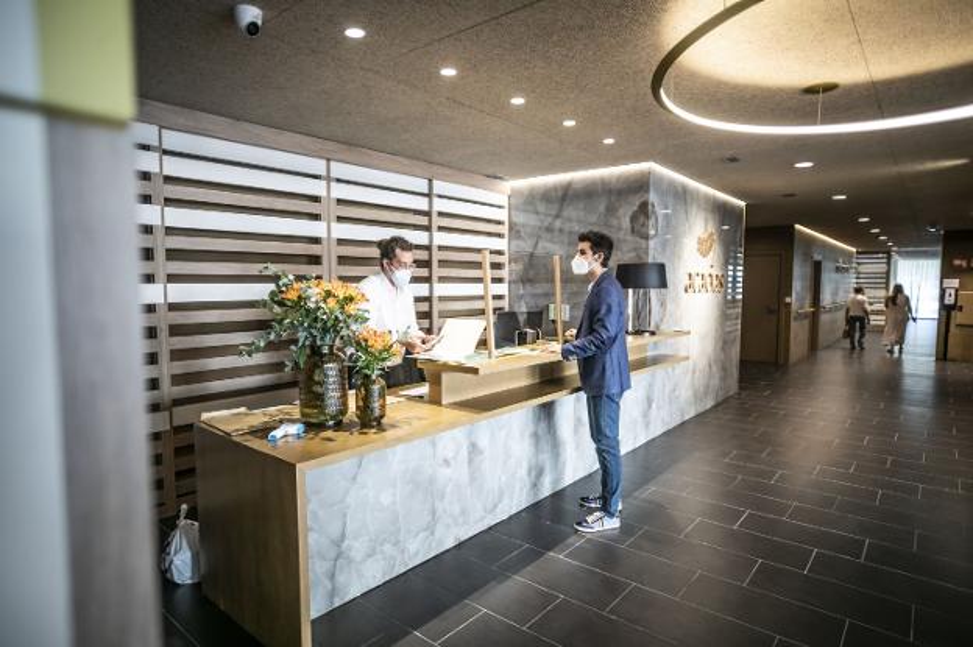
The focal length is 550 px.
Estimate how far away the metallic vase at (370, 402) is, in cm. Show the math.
Endpoints: (370, 375), (370, 429)
True size ≈ 27.1 cm
Apparent size = 429 − 375 = 54 px
Distance from the camera = focal length × true size / apparent size = 550 × 27.1 / 54 = 276.0 cm
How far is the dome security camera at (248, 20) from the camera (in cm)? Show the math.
Endpoints: (248, 4), (248, 36)
True size ≈ 15.0 cm
Apparent size = 36 − 4 = 32 px
Distance from the camera = focal length × true size / apparent size = 550 × 15.0 / 32 = 257.8 cm
